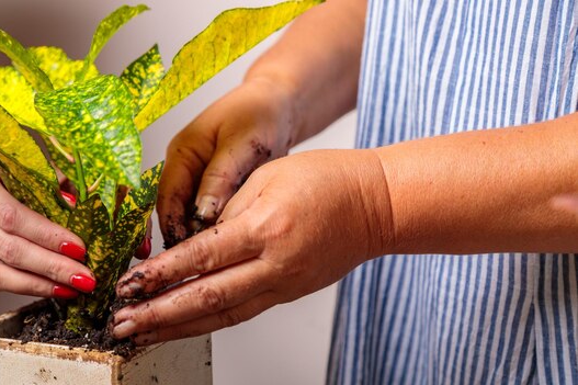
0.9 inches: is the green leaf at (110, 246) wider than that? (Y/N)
Y
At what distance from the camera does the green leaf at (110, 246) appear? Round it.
That's 32 inches.
